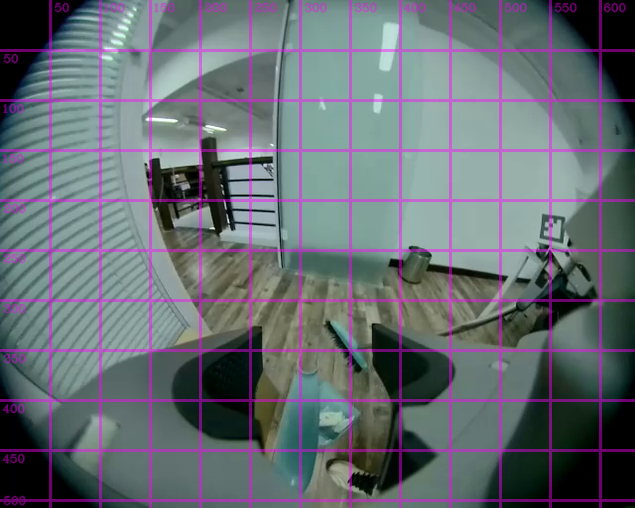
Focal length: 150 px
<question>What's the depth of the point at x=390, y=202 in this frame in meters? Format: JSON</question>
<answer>{"value_m": 0.894}</answer>
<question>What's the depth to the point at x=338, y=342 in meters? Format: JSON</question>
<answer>{"value_m": 0.603}</answer>
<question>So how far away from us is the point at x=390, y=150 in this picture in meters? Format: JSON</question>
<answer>{"value_m": 0.745}</answer>
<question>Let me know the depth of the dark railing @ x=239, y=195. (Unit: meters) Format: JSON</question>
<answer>{"value_m": 1.608}</answer>
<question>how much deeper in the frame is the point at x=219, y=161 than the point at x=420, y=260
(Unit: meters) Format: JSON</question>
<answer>{"value_m": 0.198}</answer>
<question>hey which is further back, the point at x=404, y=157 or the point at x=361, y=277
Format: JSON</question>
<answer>{"value": "point at x=361, y=277"}</answer>
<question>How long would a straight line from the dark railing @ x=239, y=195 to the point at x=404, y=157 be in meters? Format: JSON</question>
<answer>{"value_m": 1.709}</answer>
